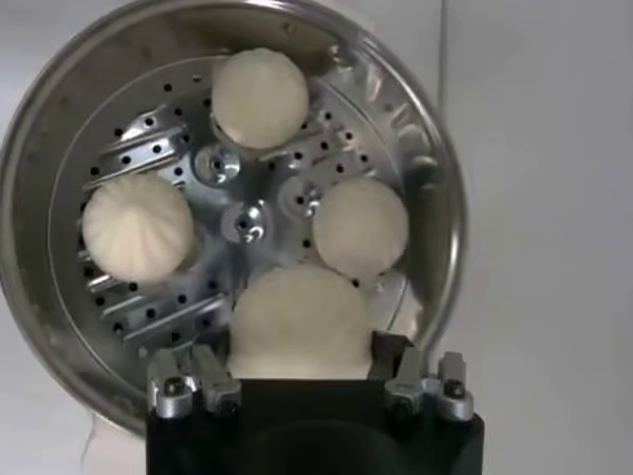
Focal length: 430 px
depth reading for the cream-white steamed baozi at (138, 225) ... 27.5 cm
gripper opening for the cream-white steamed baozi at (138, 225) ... 7.2 cm
